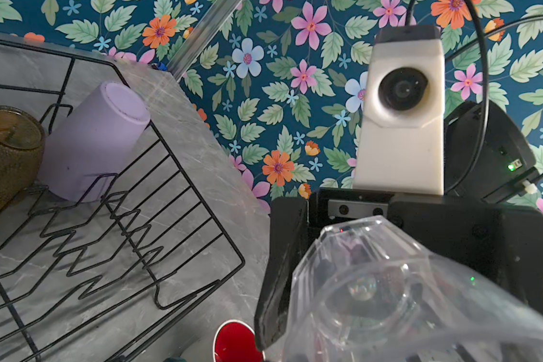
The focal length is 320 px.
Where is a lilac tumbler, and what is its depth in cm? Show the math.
Pixel: (90, 144)
Endpoints: (55, 194), (131, 89)
Span in pixels = sqrt((131 - 55)^2 + (194 - 89)^2) = 130 px
Actual span ≈ 14.7 cm
Depth = focal length * actual span / span in pixels = 320 * 14.7 / 130 = 36.2 cm
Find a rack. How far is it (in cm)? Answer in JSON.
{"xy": [6, 306], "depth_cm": 29.7}
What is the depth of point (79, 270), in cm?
36.2
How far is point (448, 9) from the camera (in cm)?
64.5
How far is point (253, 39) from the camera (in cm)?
79.9
